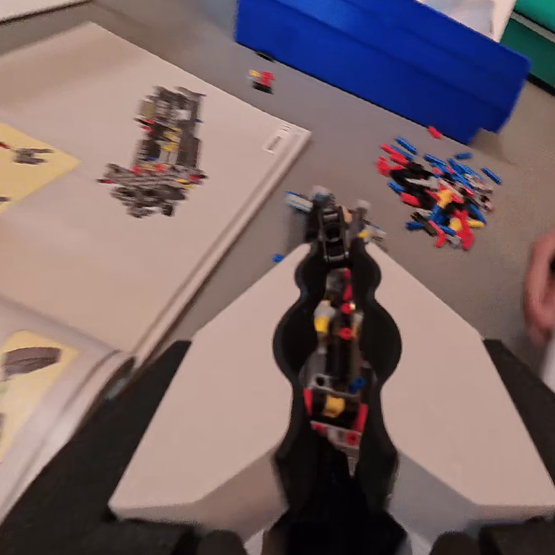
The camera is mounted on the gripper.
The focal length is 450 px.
Which is farther from the spot the photo was taken from, the open instruction booklet near (58, 170) or the worktop near (532, 124)?
=> The worktop.
Which is farther from the spot the photo was taken from, the spot at (261, 42) or the spot at (421, 4)?
=> The spot at (261, 42).
Which is farther from the spot the photo was taken from, the spot at (231, 198) or the blue bin near (364, 37)?
=> The blue bin near (364, 37).
Which is farther from the spot the photo was taken from, the spot at (416, 128) or the spot at (271, 419)?
=> The spot at (416, 128).
Which is farther from the spot the photo was taken from, the spot at (241, 487) or the spot at (535, 218)?
=> The spot at (535, 218).
Give the 3D distance separating the open instruction booklet near (58, 170) and the blue bin near (364, 37).
=> Approximately 11.9 in.
